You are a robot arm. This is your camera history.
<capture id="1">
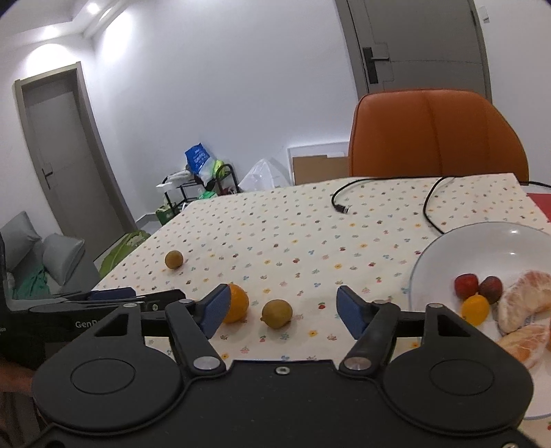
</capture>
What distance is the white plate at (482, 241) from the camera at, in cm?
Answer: 20.2 cm
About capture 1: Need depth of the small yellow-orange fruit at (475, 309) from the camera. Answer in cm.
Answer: 14.9 cm
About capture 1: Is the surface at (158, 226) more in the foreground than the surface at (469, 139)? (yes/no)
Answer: no
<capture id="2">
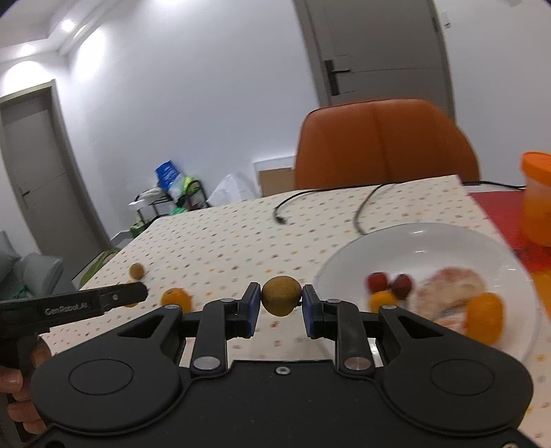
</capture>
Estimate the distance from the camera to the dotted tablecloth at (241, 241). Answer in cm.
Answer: 40.2 cm
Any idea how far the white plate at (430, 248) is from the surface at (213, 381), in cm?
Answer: 26.7 cm
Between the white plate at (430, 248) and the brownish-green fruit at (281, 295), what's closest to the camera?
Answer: the brownish-green fruit
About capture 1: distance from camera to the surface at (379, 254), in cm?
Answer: 27.4 cm
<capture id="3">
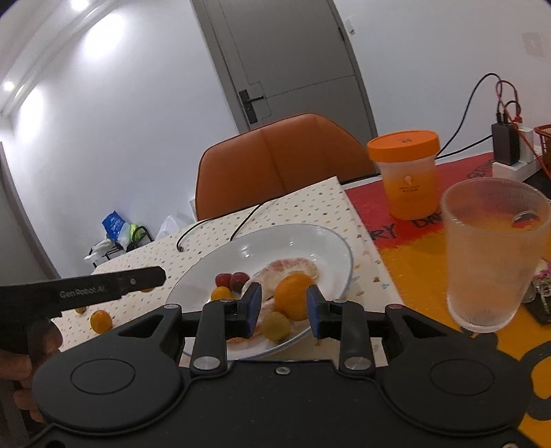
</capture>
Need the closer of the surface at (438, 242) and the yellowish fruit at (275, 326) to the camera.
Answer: the yellowish fruit at (275, 326)
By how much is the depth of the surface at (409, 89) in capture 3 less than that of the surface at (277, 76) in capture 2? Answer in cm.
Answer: 50.0 cm
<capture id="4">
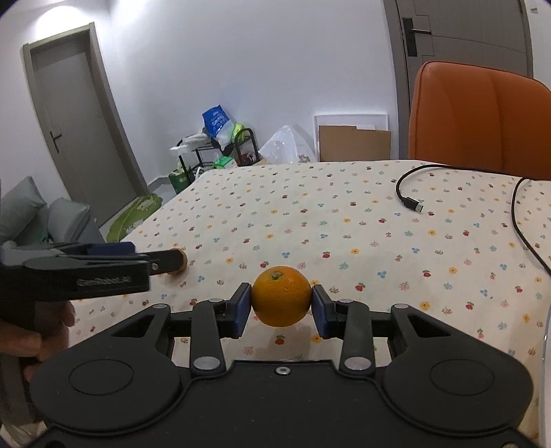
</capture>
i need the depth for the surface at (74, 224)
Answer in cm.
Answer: 109.4 cm
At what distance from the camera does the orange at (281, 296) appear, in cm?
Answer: 12.4 cm
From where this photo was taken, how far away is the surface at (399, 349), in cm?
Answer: 6.9 cm
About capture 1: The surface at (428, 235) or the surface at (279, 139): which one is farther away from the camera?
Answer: the surface at (279, 139)
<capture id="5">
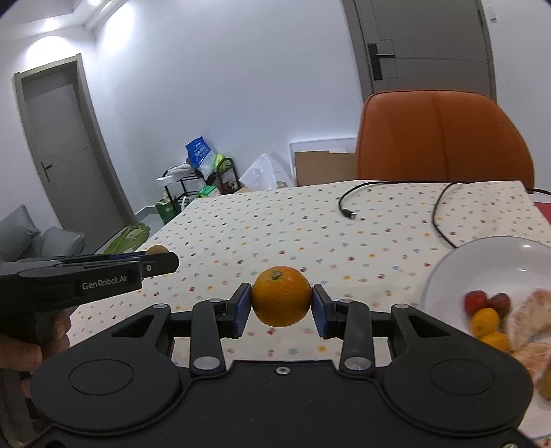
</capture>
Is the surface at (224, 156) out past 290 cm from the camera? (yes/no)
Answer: no
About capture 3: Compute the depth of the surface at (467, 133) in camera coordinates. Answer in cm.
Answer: 67.1 cm
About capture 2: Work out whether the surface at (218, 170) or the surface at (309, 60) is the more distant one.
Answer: the surface at (218, 170)
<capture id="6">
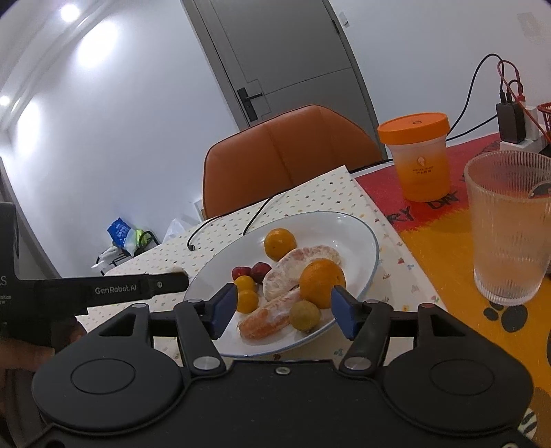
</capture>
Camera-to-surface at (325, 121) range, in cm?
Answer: 65.0 cm
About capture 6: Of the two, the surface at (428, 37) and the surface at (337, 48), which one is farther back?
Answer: the surface at (337, 48)
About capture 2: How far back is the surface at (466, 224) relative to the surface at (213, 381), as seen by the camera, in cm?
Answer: 24.7 cm
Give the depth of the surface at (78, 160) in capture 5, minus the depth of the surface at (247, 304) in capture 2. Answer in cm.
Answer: 182.0 cm
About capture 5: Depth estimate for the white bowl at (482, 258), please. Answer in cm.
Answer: 19.6 cm
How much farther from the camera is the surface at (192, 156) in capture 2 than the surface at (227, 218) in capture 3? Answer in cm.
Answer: 130.7 cm
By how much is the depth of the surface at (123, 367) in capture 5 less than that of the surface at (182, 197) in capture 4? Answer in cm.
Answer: 35.2 cm
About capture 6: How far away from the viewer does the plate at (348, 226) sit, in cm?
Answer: 27.3 cm
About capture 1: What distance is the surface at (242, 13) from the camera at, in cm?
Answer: 126.3 cm
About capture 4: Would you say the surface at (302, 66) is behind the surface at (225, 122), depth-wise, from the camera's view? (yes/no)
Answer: no
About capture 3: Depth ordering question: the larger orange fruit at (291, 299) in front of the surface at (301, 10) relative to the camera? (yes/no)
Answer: yes
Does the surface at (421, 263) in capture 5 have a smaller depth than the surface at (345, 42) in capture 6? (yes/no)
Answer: yes
